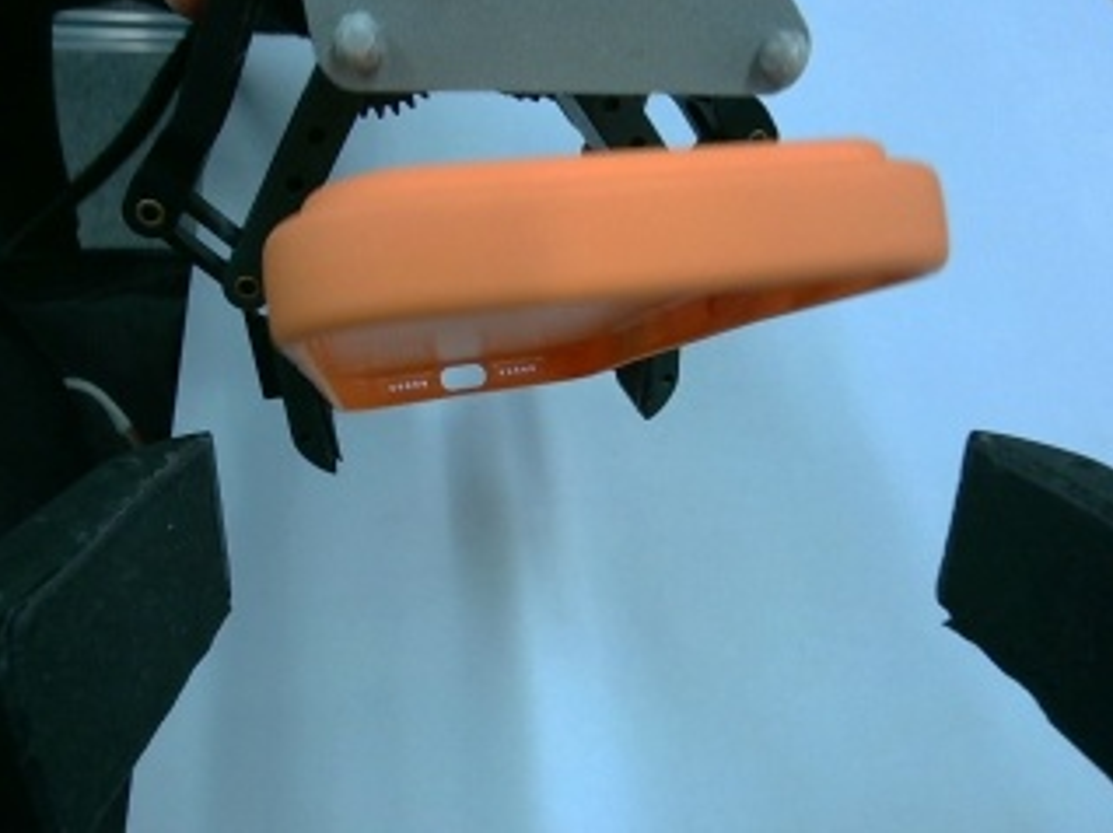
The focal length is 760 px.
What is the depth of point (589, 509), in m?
0.254
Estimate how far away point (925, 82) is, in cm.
38.9
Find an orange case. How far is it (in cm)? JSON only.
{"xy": [495, 274], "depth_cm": 5.8}
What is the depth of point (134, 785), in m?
0.199
